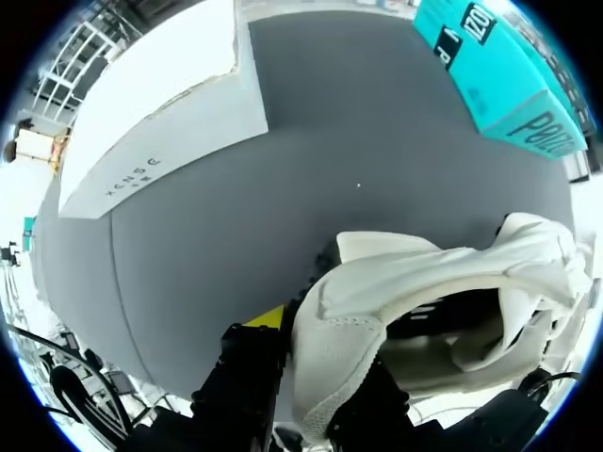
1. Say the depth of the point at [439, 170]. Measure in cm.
18.5 centimetres
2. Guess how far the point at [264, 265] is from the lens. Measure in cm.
20.1 centimetres
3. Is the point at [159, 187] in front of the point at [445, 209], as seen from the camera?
No
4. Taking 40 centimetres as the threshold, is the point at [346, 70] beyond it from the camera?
No
